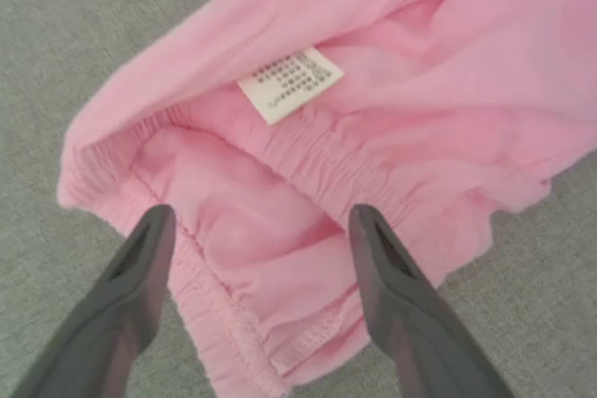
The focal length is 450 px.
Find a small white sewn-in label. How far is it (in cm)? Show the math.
Position in the image: (291, 81)
Edge pixels: (253, 104), (324, 56)
Size in the image = √((324 - 253)² + (104 - 56)²) = 86 px
Actual size ≈ 3.2 cm
Distance from the camera = focal length × actual size / size in the image = 450 × 3.2 / 86 = 16.7 cm
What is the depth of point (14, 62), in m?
0.203
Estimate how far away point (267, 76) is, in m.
0.159
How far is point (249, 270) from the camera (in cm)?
13.8
